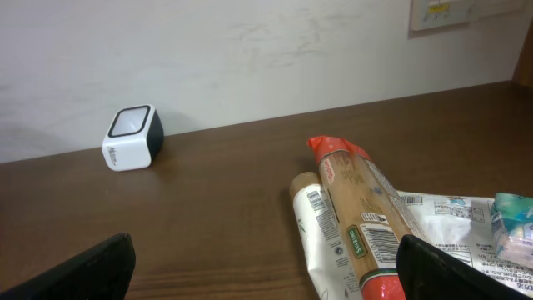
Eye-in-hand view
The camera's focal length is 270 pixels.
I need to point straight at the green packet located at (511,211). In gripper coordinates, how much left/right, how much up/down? right: 21.1 cm; down: 7.2 cm
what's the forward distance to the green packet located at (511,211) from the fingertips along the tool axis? about 11.6 cm
